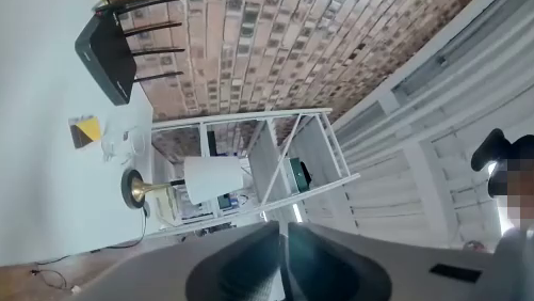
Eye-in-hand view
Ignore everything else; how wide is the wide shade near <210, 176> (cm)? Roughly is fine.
20
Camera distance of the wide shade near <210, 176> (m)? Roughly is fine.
0.53
